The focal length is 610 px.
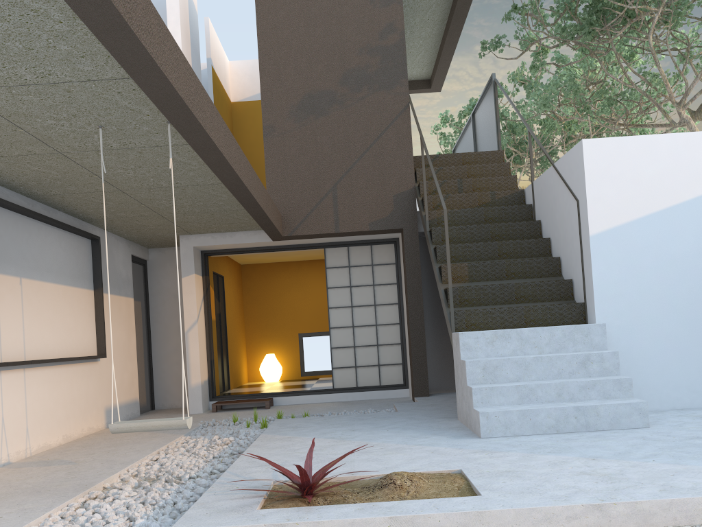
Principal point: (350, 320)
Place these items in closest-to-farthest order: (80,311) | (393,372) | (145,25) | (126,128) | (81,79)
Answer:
(145,25), (81,79), (126,128), (80,311), (393,372)

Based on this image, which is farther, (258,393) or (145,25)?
(258,393)

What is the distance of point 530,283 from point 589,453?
219 centimetres

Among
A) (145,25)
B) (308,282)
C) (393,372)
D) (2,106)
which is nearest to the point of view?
(145,25)

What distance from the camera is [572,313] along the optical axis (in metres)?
5.10

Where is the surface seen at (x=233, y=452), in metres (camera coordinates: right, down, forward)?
(-0.92, 1.03, 4.73)

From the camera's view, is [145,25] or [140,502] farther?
[140,502]

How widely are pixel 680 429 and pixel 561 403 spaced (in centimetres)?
76

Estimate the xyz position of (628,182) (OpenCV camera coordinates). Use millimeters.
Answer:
(2266, -1126, 4945)

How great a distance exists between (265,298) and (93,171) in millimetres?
6054

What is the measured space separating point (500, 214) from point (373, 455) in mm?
3549

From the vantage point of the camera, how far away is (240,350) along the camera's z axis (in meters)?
10.0

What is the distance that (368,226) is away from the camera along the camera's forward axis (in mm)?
7099

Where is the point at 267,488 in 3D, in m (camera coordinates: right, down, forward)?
(-0.43, 0.86, 3.11)

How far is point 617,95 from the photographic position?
8057 millimetres

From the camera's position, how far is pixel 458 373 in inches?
193

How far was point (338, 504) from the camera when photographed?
2.73 meters

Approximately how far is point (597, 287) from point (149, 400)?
5793mm

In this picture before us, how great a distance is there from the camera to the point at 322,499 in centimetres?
294

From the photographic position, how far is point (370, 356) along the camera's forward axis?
784cm

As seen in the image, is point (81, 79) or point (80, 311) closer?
point (81, 79)

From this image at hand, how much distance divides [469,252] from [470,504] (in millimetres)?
3635

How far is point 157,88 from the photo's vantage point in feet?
9.40
